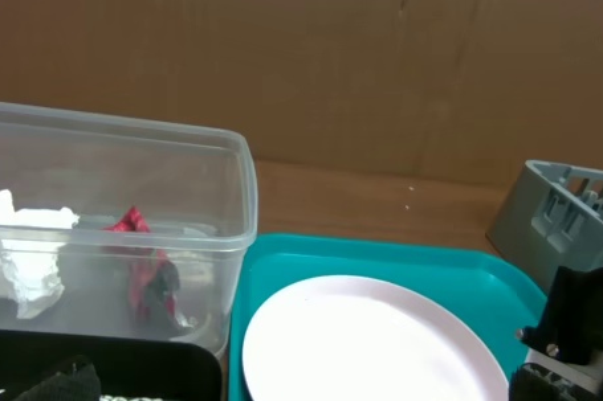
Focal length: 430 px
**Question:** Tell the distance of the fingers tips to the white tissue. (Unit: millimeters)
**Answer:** Distance is 220 mm.

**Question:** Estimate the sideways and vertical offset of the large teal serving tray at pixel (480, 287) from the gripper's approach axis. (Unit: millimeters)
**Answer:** Move 176 mm right and 173 mm down.

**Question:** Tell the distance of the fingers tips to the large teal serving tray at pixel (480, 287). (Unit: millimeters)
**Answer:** Distance is 385 mm.

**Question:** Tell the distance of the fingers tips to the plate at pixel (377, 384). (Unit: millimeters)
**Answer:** Distance is 221 mm.

